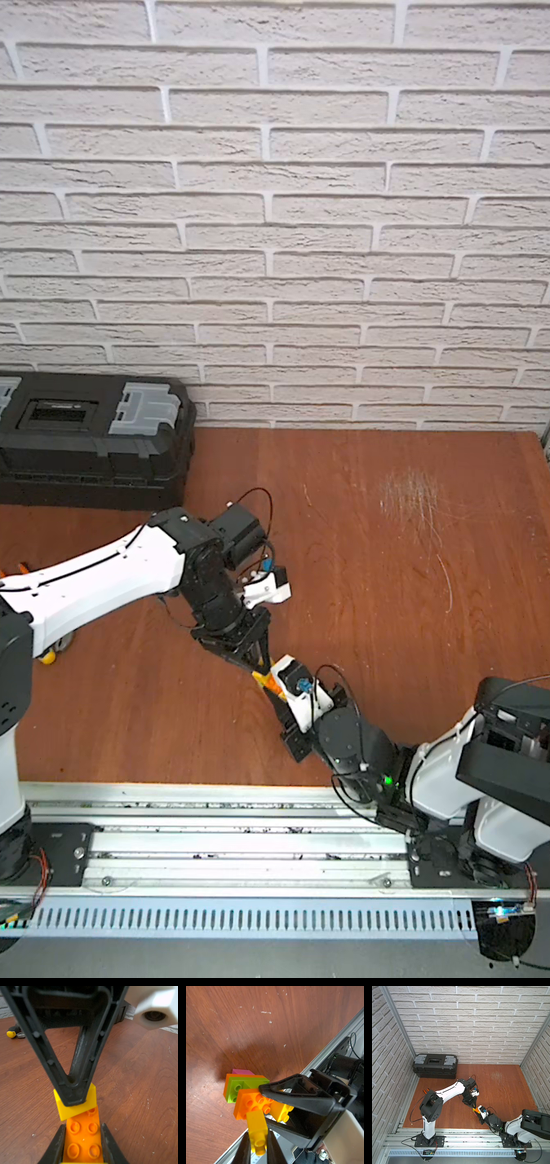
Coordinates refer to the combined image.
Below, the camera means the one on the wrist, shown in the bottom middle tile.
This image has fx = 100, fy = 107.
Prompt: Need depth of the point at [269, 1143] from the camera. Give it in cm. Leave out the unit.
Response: 6.8

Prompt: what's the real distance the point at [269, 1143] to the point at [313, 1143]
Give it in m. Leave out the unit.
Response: 0.106

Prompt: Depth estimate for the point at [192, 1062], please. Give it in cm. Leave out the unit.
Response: 11.1

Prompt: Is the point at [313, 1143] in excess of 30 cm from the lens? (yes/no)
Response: no

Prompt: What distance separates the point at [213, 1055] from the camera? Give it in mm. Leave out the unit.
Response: 126

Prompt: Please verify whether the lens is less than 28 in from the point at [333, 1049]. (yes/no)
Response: yes

